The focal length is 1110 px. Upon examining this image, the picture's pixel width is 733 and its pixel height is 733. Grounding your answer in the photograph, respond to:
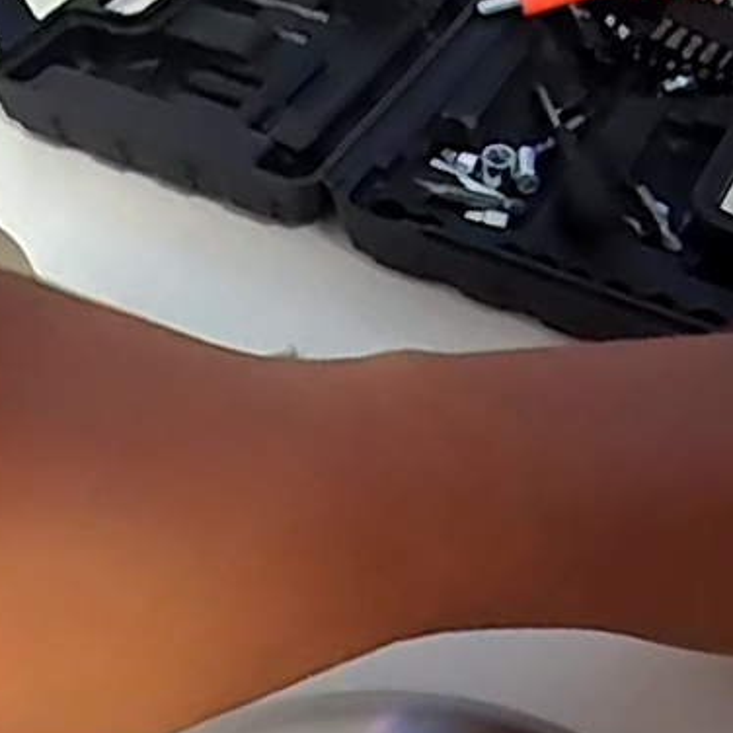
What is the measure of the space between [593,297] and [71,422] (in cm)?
25.9

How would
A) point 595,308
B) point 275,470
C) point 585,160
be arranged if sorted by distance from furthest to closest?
point 585,160 → point 595,308 → point 275,470

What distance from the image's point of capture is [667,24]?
48.6cm

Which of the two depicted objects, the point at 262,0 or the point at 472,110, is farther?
the point at 262,0

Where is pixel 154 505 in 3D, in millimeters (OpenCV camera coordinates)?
(-31, 20, 162)

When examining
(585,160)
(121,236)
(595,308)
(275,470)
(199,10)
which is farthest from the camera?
(199,10)

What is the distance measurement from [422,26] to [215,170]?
5.76 inches

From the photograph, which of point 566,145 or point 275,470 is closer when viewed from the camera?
point 275,470

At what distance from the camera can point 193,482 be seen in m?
0.17

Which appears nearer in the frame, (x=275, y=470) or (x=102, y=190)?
(x=275, y=470)

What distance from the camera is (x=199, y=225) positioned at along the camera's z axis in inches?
18.71

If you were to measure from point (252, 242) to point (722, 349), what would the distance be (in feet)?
0.83

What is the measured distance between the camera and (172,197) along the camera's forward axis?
0.48 m

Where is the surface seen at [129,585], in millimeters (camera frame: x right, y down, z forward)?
(-33, 31, 157)

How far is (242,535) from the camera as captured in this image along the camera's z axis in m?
0.17

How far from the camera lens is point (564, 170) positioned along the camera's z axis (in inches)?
17.07

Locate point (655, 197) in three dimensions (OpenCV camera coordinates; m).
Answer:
(0.114, -0.066, 0.435)

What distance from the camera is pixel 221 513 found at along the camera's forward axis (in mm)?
167

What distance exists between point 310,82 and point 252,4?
63mm

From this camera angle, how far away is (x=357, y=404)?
0.635 ft

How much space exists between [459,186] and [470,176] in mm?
16

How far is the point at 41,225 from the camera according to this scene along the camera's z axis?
50.4 centimetres

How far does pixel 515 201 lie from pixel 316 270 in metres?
0.09
